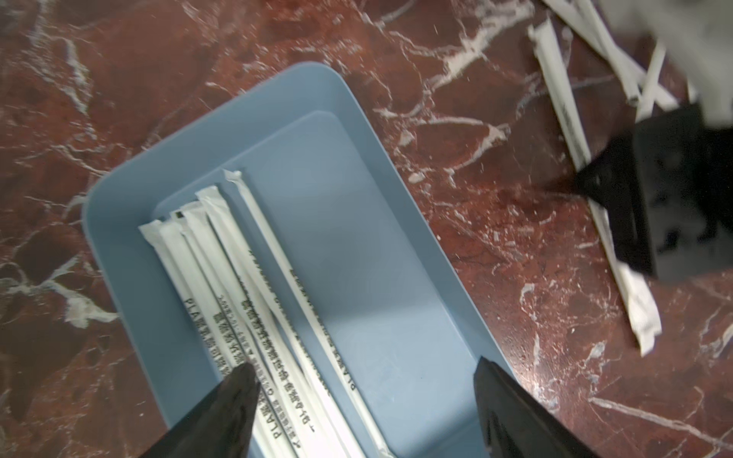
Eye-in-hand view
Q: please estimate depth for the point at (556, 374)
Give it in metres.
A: 0.185
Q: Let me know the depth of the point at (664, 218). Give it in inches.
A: 4.4
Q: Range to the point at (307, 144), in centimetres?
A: 20.3
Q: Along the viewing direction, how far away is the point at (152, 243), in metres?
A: 0.188
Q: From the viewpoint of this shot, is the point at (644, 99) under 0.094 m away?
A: No.
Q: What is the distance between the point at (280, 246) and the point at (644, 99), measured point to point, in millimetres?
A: 303
